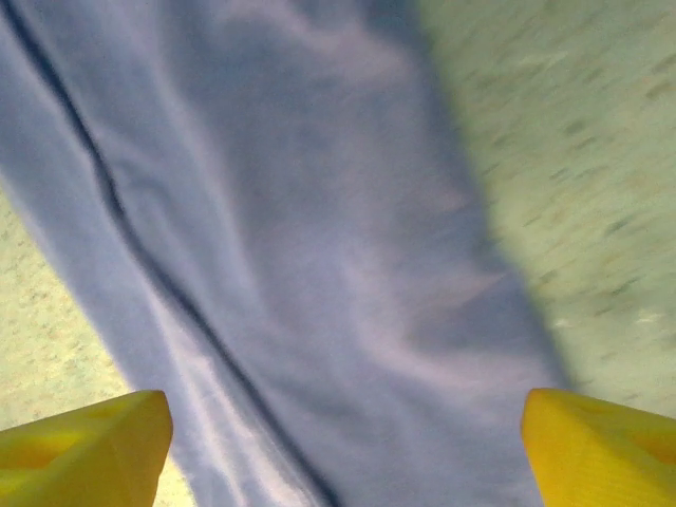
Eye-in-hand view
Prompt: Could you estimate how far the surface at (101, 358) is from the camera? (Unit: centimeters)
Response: about 22.1 cm

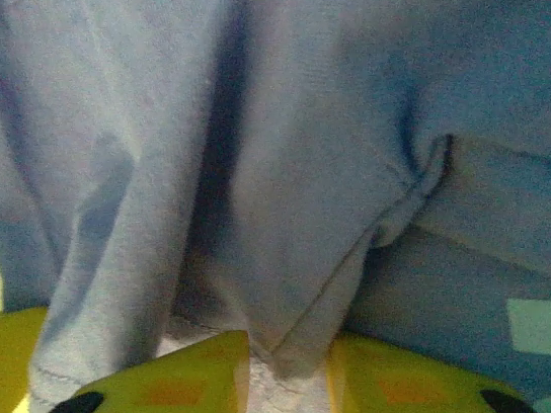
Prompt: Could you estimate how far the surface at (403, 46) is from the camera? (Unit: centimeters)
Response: about 6.0 cm

